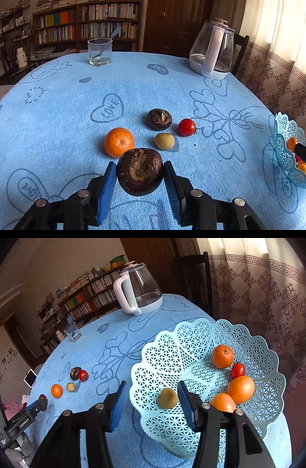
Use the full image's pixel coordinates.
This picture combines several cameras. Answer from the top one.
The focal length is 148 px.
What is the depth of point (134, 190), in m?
0.11
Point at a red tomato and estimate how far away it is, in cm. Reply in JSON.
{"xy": [186, 127], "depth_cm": 22.4}
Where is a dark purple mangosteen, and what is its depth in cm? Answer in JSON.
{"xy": [139, 172], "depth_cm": 11.4}
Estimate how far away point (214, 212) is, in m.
0.06
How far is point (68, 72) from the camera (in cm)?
35.7
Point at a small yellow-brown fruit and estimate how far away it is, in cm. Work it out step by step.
Location: (164, 140)
Edge pixels: (154, 141), (174, 141)
Apparent size = 174 - 154 = 20 px
Physical size ≈ 2.8 cm
Distance = focal length * physical size / apparent size = 148 * 2.8 / 20 = 20.7 cm
